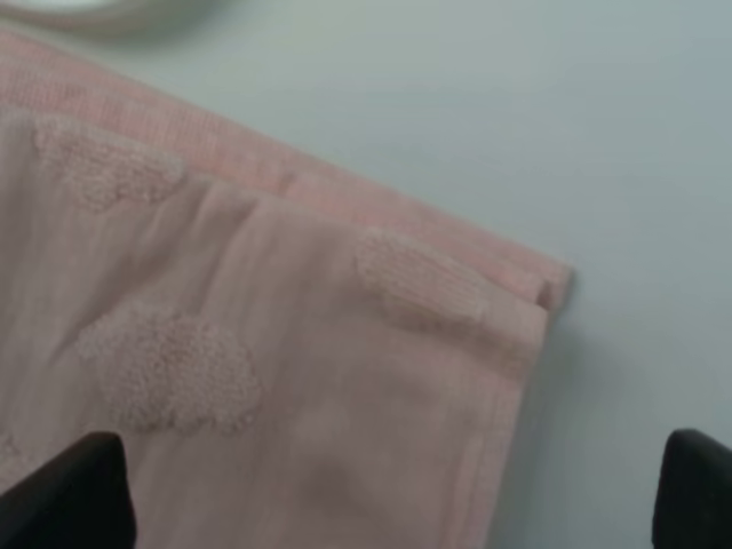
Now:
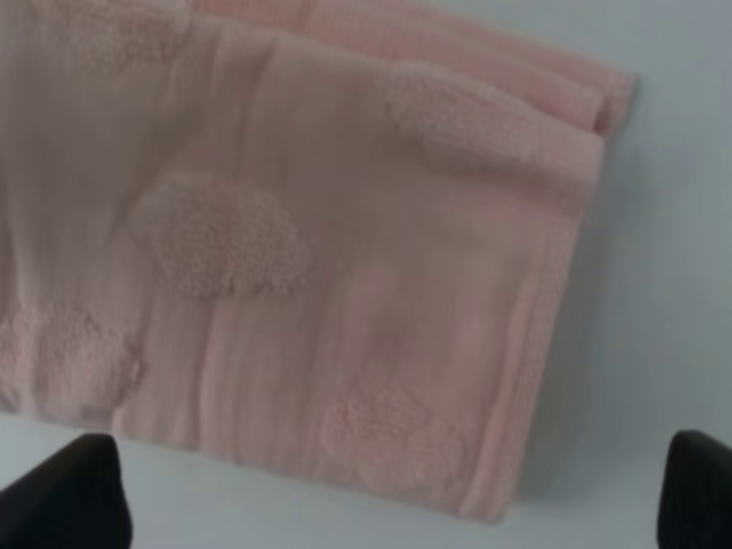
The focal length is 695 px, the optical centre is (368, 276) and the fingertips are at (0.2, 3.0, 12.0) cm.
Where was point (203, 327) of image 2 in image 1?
[133, 460]
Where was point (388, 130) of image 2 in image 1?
[352, 283]
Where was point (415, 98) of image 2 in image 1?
[380, 257]
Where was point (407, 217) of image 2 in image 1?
[362, 365]
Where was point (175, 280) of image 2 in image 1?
[113, 407]
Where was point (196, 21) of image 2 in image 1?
[188, 174]
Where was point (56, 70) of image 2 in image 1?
[43, 200]
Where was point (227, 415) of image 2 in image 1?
out of view
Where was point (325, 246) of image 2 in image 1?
[276, 385]
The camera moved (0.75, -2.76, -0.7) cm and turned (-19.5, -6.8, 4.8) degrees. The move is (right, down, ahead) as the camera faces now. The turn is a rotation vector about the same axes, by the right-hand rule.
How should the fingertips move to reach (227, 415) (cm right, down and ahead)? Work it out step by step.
In image 1: out of view, so can't triangulate
Estimated depth ≈ 19.4 cm
Right of the camera = (x - centre x) * depth / focal length = (227 - 368) * 19.4 / 695 = -3.9 cm
Down from the camera = (y - centre y) * depth / focal length = (415 - 276) * 19.4 / 695 = 3.9 cm
Offset = (right, down, depth) - fingertips = (-3.9, 3.9, 19.4) - (0.2, 3.0, 12.0) = (-4.1, 0.9, 7.4) cm
Between the fingers? no
